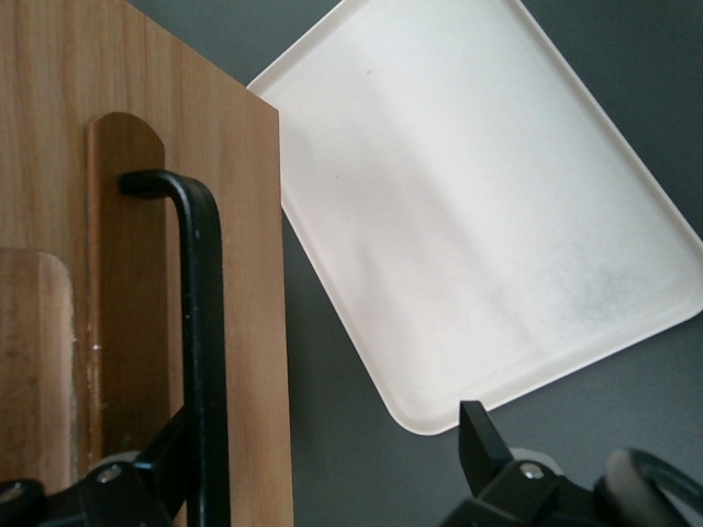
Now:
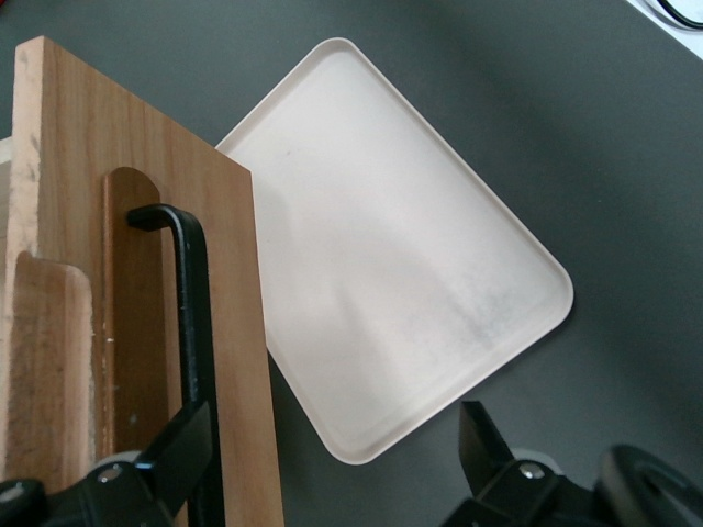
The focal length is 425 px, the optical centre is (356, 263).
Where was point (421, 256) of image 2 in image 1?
[524, 215]
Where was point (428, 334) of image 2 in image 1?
[522, 306]
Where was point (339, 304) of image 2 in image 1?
[418, 260]
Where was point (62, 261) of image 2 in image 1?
moved
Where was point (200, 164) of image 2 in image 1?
moved
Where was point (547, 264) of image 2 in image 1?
[685, 243]
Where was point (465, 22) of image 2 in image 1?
out of view
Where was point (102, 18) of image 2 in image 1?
out of view
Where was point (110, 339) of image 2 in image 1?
moved
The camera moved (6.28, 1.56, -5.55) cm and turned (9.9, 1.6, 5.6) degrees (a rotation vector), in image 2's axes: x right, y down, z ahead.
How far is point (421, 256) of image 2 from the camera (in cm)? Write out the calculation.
Same point in image 1: (524, 215)
Lens distortion: small
Corrected for the turn = (524, 215) rotated by (-9.9, -1.6, -5.6) degrees = (507, 273)
Parallax in x = 507 - 421 = 86 px
Pixels from centre = 507 - 356 = 151 px
Depth = (focal length * move right - pixels from centre * move ahead) / parallax = (425 * 6.28 - 151 * (-5.55)) / 86 = (2669 - (-838.05)) / 86 = 3507.05 / 86 = 40.8 cm
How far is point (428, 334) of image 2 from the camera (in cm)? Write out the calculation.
Same point in image 1: (522, 306)
Lens distortion: small
Corrected for the turn = (522, 306) rotated by (-9.9, -1.6, -5.6) degrees = (520, 365)
Parallax in x = 520 - 428 = 92 px
Pixels from centre = 520 - 356 = 164 px
Depth = (focal length * move right - pixels from centre * move ahead) / parallax = (425 * 6.28 - 164 * (-5.55)) / 92 = (2669 - (-910.2)) / 92 = 3579.2 / 92 = 38.9 cm
